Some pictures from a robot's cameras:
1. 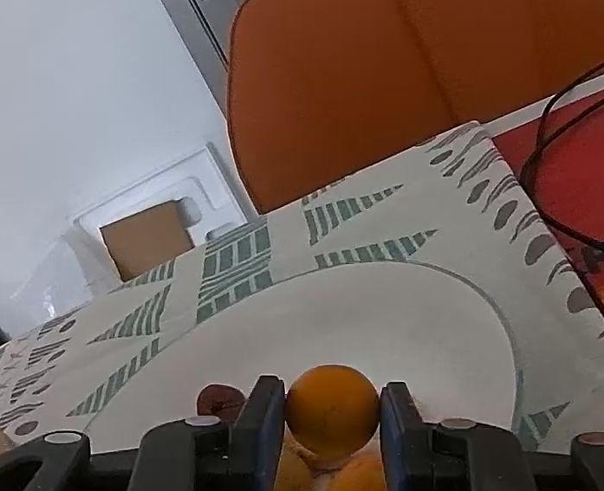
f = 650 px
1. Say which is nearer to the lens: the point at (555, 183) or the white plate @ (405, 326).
white plate @ (405, 326)
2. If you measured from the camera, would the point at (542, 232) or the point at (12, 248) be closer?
point at (542, 232)
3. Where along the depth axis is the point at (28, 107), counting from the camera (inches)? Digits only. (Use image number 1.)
64.5
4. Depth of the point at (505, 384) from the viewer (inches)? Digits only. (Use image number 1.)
7.7
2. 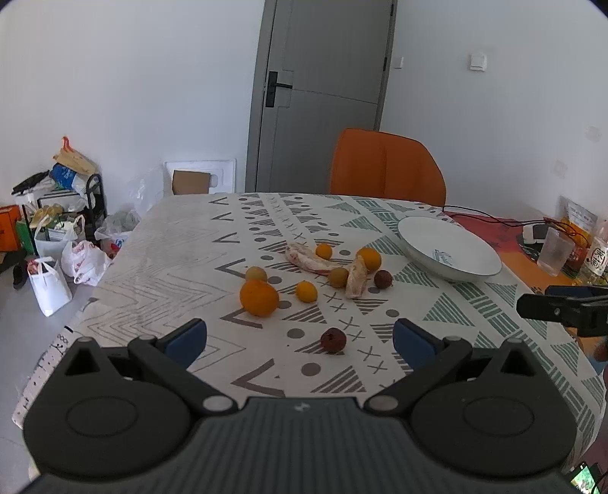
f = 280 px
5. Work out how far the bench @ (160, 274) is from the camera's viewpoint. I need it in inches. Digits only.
12.9
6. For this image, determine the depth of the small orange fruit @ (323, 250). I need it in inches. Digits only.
16.0
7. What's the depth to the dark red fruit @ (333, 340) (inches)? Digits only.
10.2
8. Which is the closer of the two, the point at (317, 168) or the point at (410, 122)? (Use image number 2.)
point at (410, 122)
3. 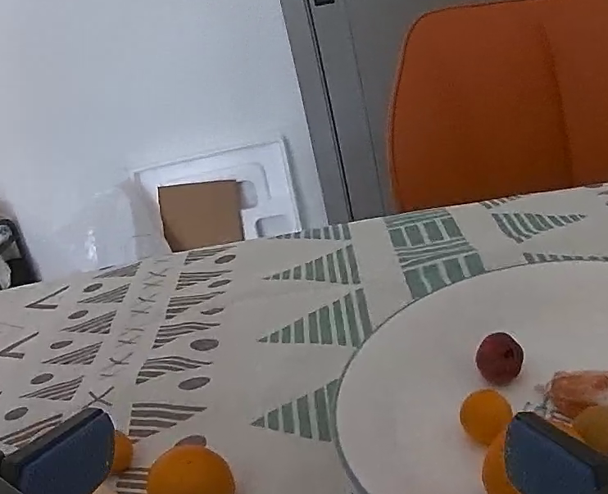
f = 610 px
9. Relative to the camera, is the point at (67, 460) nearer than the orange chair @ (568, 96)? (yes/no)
yes
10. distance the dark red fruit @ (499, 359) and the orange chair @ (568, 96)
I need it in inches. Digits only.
21.8
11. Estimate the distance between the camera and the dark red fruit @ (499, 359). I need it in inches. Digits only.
11.1
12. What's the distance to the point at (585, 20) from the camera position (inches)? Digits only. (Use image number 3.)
27.6
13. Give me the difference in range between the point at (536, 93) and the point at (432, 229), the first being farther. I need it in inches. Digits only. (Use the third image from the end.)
12.0
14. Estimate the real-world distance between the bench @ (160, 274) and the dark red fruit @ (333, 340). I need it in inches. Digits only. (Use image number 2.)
9.0
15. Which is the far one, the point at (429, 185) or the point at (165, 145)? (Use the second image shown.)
point at (165, 145)
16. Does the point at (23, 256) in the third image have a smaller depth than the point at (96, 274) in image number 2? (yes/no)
no
